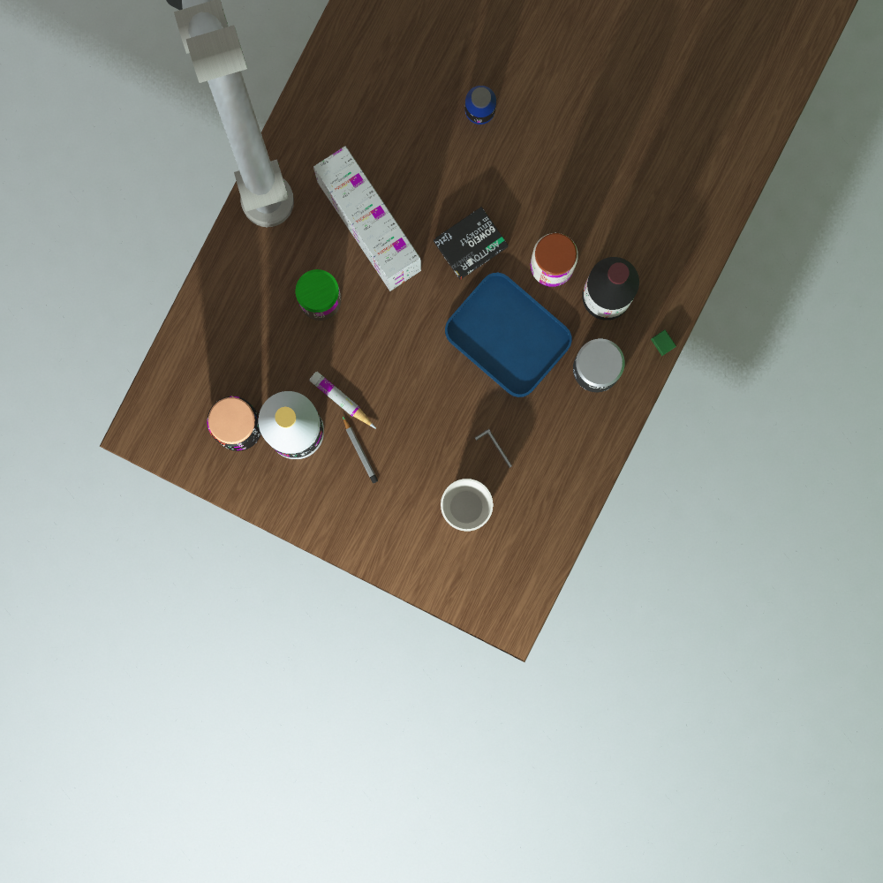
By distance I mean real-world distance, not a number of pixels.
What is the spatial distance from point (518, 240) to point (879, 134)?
0.933 meters

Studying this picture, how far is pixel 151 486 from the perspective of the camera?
5036 millimetres

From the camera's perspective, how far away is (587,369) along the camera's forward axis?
433.4cm

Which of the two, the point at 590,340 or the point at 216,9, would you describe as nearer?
the point at 216,9

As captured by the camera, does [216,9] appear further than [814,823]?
No

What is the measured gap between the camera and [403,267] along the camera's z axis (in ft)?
14.090

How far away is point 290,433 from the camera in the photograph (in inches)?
163.93

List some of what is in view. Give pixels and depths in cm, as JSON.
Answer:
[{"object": "jar", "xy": [554, 260], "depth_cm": 431.2}, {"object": "pencil", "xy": [360, 452], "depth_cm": 442.6}]

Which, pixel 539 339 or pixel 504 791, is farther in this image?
pixel 504 791

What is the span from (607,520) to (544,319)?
0.687 m

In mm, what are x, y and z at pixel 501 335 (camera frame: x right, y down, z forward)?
(94, -166, 4444)

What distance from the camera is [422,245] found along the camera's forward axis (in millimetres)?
4456

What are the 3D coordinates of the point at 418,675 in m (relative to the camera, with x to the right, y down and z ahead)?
(-0.040, 0.412, 5.016)

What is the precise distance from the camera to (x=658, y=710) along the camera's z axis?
5.013 m

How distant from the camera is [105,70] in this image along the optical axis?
5.082 metres

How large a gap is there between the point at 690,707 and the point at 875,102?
112.3 cm

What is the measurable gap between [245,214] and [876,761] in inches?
59.84

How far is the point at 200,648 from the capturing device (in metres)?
5.019
